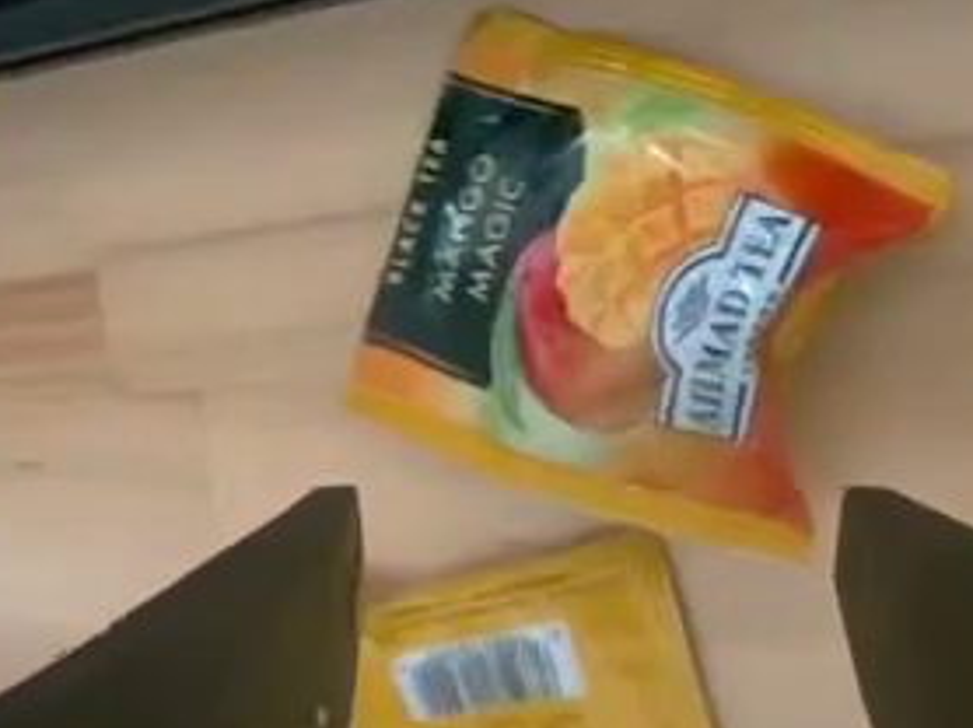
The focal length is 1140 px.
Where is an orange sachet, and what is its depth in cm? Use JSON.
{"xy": [628, 281], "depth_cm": 15.6}
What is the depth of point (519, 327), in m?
0.17
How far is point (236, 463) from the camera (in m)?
0.21
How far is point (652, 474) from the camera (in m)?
0.16
